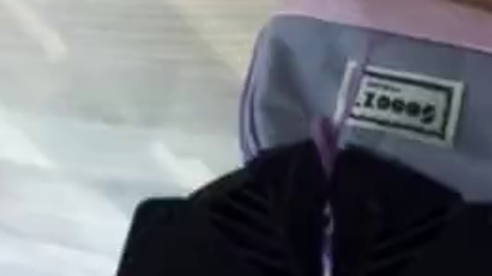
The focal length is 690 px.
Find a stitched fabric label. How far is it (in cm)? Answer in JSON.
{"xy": [409, 103], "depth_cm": 22.3}
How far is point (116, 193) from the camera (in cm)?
43.6
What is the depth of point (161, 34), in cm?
32.1
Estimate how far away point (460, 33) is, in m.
0.223
